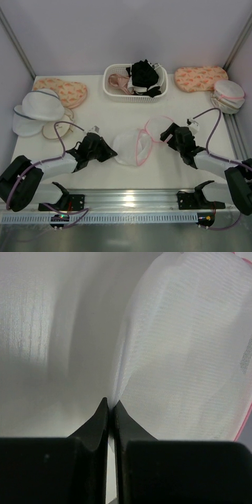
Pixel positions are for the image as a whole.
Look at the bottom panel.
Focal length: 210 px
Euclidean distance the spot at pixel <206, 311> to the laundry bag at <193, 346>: 3 centimetres
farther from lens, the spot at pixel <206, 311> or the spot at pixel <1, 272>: the spot at pixel <206, 311>
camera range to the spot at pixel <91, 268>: 13 centimetres
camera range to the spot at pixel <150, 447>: 3 centimetres
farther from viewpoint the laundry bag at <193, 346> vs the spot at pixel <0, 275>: the laundry bag at <193, 346>
